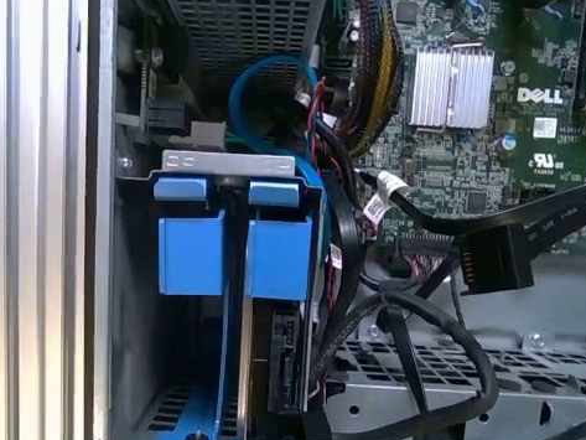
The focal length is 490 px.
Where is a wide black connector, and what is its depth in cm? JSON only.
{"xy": [493, 255], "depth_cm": 10.4}
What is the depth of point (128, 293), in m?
0.187
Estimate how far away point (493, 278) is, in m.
0.105
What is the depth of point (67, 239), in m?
0.326
